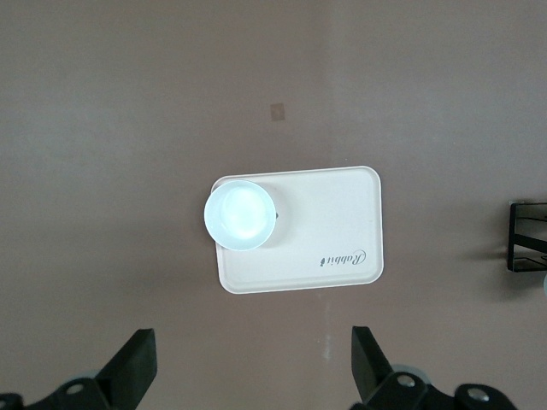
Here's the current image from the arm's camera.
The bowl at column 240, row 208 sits 17.0 inches from the gripper's fingertips.
